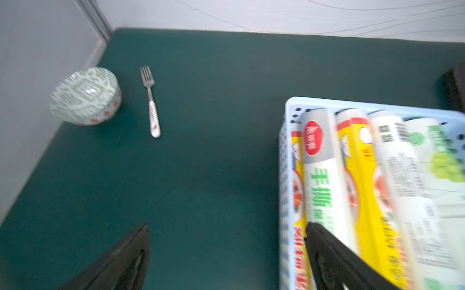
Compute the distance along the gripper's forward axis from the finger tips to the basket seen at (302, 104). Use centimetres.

about 17.9 cm

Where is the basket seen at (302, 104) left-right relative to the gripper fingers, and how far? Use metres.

0.108 m to the right

